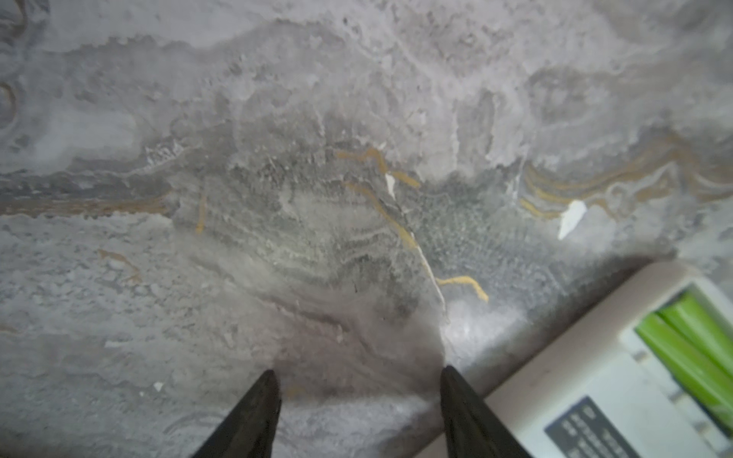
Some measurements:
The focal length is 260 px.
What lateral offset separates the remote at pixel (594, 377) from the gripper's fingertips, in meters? Right 0.075 m.
